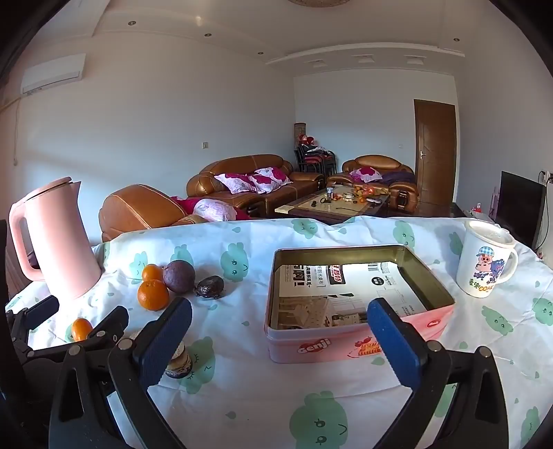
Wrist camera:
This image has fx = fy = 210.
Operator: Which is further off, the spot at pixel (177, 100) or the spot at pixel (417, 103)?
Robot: The spot at pixel (417, 103) lies farther out.
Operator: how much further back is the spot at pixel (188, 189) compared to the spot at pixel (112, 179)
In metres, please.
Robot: The gap is 0.82 m.
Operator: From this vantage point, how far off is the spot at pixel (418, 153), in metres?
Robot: Close to 3.25 m.
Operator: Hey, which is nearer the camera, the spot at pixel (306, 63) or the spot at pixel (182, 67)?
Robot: That's the spot at pixel (182, 67).
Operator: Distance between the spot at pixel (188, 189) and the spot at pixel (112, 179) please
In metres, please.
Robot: That's roughly 1.01 m.
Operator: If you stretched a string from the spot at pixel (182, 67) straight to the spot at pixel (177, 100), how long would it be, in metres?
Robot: Roughly 0.53 m.
